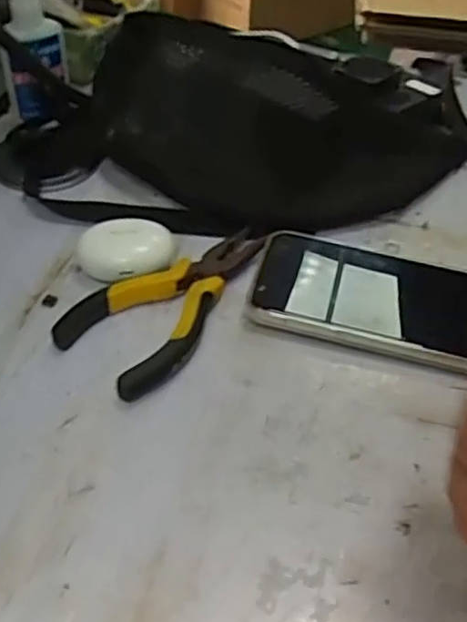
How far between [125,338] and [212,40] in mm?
206

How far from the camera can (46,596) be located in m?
0.262

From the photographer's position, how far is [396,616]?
0.269 meters

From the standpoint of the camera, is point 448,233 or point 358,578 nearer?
point 358,578

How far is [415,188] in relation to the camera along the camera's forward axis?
0.499 meters

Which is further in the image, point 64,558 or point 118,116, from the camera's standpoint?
point 118,116

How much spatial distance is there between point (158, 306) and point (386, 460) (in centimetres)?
15.9

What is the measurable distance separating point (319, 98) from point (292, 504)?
0.920ft

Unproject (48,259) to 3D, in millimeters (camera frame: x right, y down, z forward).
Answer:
(-119, -33, 417)

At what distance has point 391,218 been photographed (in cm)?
47.0

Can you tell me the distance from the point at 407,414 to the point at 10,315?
9.11 inches

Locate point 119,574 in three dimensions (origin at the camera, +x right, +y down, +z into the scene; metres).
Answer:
(-0.049, 0.114, 0.271)

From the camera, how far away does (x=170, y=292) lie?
395mm

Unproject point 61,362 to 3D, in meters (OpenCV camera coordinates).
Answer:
(-0.096, 0.029, 0.356)

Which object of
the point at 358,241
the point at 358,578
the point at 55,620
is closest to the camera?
the point at 55,620

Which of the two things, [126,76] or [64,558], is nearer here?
[64,558]

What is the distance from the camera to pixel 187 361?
1.166ft

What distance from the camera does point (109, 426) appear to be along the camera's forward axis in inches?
12.78

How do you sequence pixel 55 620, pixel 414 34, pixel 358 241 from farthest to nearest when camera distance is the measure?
pixel 414 34 > pixel 358 241 > pixel 55 620

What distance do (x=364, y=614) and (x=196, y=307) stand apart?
0.608 feet

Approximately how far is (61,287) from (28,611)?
0.667ft

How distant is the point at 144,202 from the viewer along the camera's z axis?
0.470 meters

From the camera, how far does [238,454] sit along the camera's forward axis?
1.056ft
